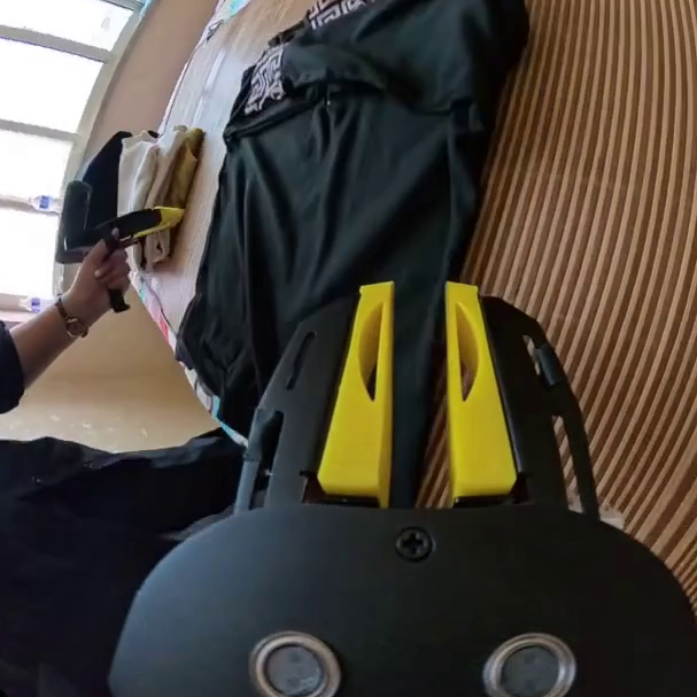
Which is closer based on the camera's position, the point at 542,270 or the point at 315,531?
the point at 315,531

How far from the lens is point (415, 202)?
0.220m

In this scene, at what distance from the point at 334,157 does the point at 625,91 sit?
0.834 feet

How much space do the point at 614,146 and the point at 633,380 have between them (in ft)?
0.474

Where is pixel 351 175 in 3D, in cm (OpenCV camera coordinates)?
(-0.2, -15.8, 26.9)

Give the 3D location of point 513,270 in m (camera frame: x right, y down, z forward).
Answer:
(0.104, -0.048, 0.180)

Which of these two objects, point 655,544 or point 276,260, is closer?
point 655,544

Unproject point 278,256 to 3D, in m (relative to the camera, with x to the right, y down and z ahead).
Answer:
(-0.079, -0.098, 0.343)

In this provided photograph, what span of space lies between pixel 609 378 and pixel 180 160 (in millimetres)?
778

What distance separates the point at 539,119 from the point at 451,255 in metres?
0.115

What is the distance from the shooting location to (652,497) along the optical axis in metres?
0.132

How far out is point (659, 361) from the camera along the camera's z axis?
0.126 m

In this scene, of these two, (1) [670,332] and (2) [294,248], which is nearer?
(1) [670,332]

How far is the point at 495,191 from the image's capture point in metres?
0.182

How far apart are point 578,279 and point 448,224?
3.81 inches

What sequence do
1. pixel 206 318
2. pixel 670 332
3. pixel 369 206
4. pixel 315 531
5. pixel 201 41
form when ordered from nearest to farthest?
pixel 315 531 < pixel 670 332 < pixel 369 206 < pixel 206 318 < pixel 201 41

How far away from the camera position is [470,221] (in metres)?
0.191

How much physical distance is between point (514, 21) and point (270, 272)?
33.4 cm

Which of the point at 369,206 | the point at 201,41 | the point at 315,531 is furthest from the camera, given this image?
the point at 201,41

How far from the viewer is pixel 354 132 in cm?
26.7

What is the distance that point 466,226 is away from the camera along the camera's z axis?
0.193m

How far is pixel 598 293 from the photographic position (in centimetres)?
14.7

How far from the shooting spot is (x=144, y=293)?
2.792 feet
